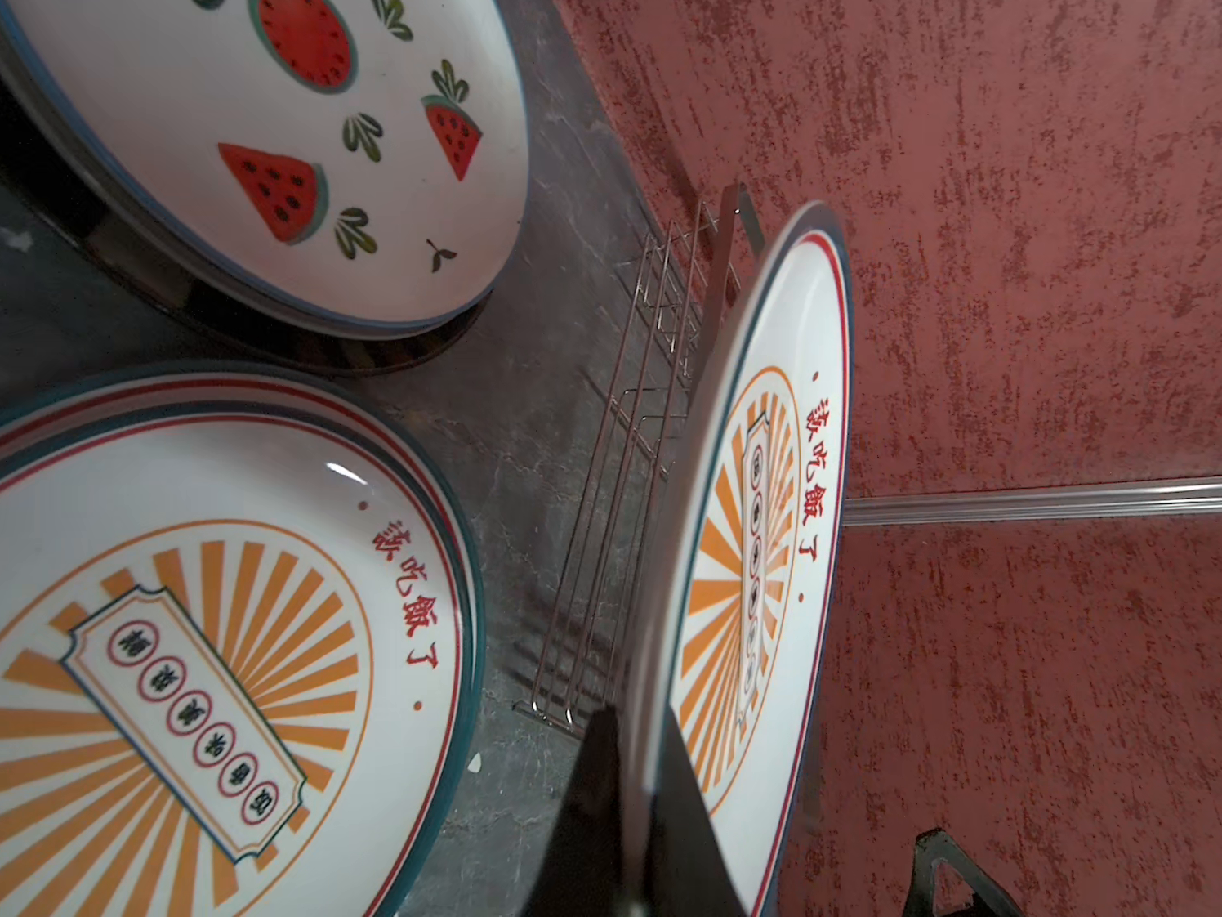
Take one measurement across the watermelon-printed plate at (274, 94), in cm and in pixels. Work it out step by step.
True size: about 19.7 cm
Opposite edges: (48, 137), (526, 137)
Apparent size = 526 - 48 = 478 px
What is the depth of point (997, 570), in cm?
82.7
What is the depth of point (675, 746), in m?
0.083
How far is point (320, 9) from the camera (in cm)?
21.7
